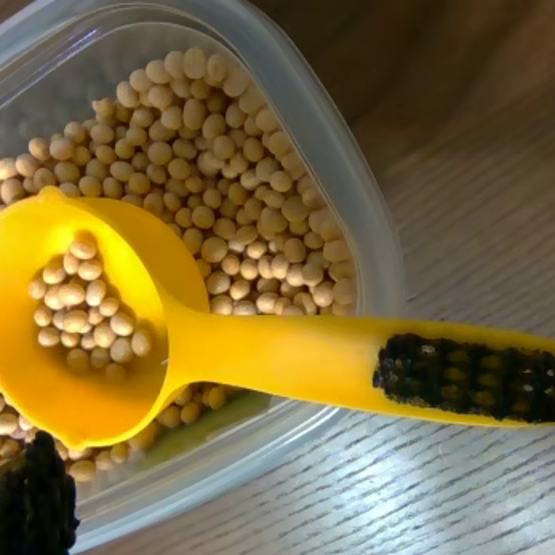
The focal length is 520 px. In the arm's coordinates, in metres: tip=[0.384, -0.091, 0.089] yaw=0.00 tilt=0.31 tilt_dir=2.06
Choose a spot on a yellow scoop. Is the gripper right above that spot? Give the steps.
Yellow scoop: pixel (64, 320)
Spot straight below the gripper: (327, 410)
Error right in the image ~ -0.083 m
Error up in the image ~ 0.014 m
Image right, in the arm's axes = (cos(yaw), sin(yaw)) = (cos(0.00), sin(0.00)) = (1.000, 0.000)
Image up, in the arm's axes = (-sin(yaw), cos(yaw)) = (0.000, 1.000)
Move = error right * image right + error up * image up = -0.083 * (1.000, 0.000) + 0.014 * (0.000, 1.000) = (-0.083, 0.014) m
New position = tip + move = (0.384, -0.091) + (-0.083, 0.014) = (0.301, -0.077) m
Length of the move = sqrt((-0.083)**2 + 0.014**2) = 0.084 m
Lined up (within 0.02 m)? 0.084 >= 0.02, so no
